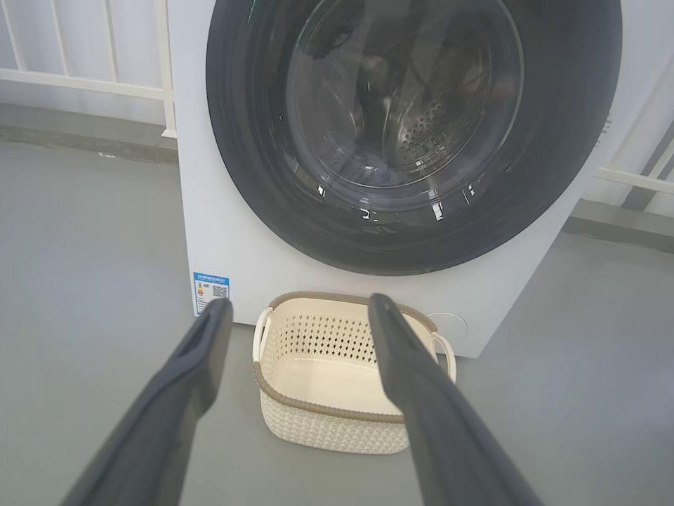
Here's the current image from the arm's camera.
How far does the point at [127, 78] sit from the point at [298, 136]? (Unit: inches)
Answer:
40.3 in
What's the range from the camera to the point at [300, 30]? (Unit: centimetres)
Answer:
38.7 cm
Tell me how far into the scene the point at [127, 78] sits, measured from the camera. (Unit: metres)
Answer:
1.101 m
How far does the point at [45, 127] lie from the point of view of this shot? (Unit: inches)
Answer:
43.7 in
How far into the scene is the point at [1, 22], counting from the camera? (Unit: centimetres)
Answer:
100.1 cm
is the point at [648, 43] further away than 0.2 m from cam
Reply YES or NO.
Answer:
YES
